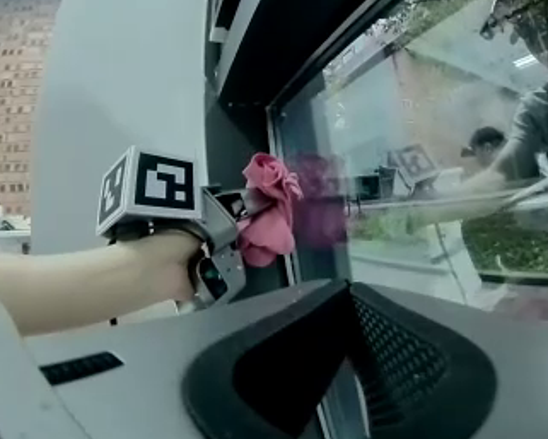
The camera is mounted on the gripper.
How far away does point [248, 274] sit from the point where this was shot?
40.9 cm.
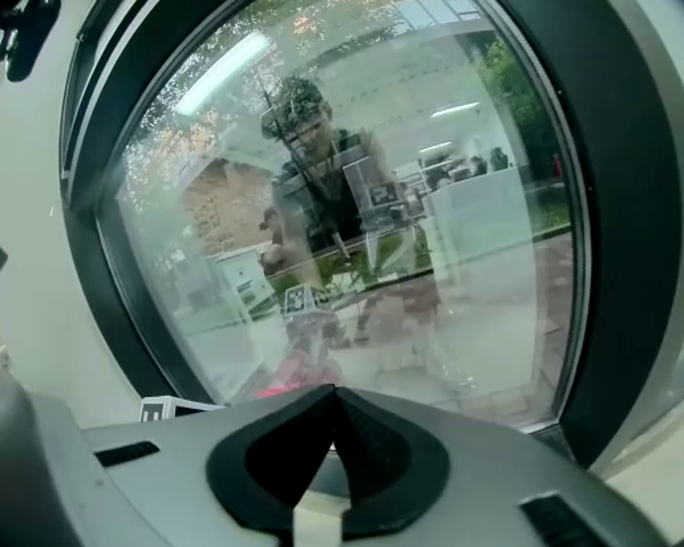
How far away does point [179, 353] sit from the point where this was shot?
51.0 cm.
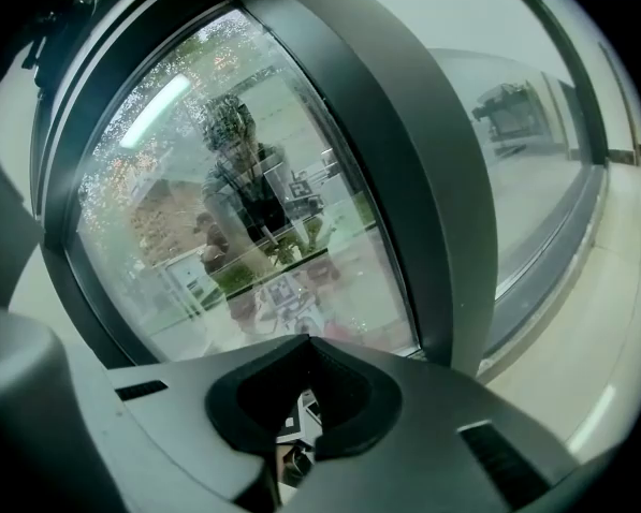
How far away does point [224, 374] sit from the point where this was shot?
5.1 cm.
